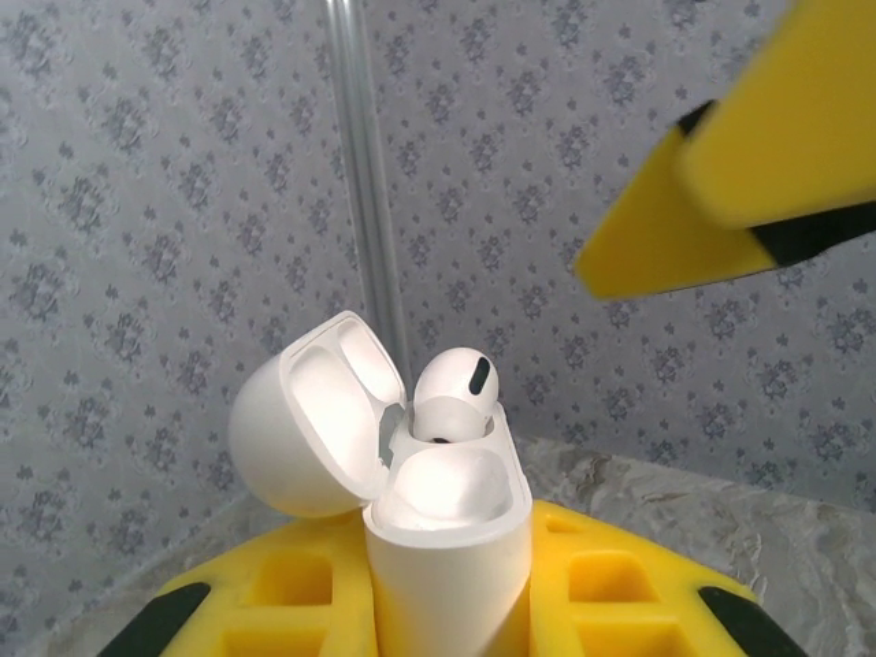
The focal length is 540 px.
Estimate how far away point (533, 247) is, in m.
0.71
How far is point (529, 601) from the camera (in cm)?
6.5
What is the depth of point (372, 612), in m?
0.06
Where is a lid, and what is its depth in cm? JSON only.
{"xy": [308, 411], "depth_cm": 6.9}
